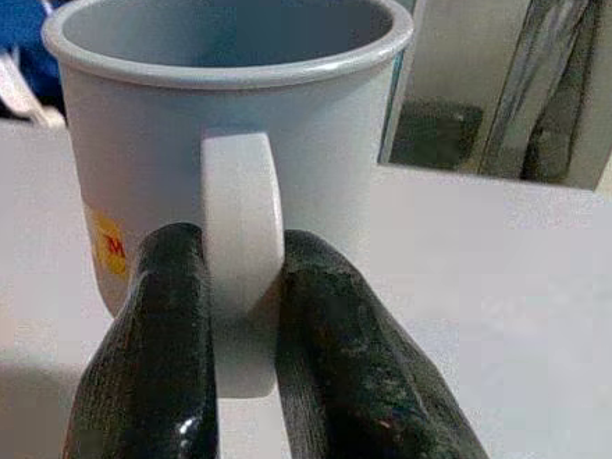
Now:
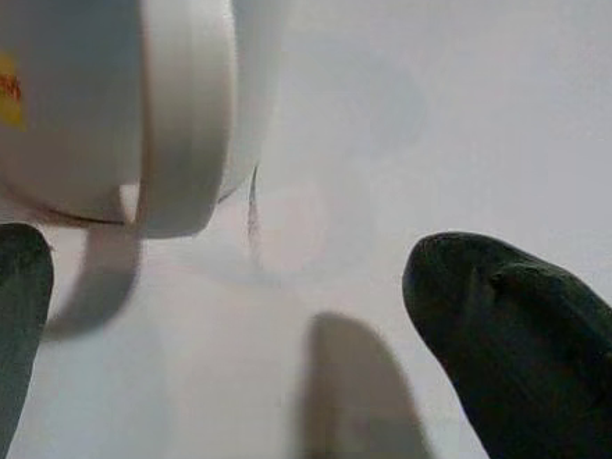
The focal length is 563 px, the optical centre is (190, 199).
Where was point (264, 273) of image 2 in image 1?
out of view
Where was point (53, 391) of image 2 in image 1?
out of view
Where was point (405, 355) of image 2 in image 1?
out of view
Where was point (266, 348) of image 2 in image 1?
out of view
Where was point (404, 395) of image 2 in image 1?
out of view
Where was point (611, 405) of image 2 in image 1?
on the gripper
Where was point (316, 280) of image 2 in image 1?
out of view
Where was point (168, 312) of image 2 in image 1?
out of view
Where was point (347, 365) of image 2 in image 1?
out of view
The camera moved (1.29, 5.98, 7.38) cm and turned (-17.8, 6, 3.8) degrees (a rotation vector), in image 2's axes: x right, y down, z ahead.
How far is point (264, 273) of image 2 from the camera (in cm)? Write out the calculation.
In image 1: out of view, so can't triangulate
Estimated depth ≈ 13.1 cm
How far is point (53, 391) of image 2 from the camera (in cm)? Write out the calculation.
In image 1: out of view, so can't triangulate
Estimated depth ≈ 10.6 cm
